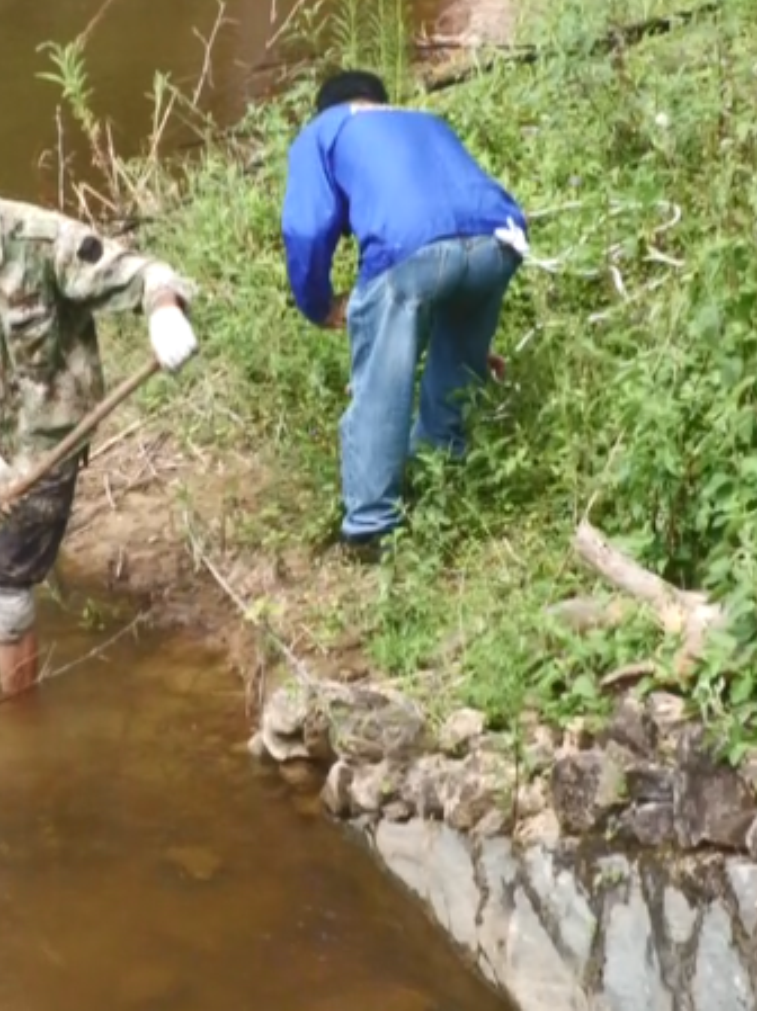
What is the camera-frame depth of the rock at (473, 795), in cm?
391.8
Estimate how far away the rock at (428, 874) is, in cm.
398.0
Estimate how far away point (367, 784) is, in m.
4.156
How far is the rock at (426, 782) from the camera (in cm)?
404.3
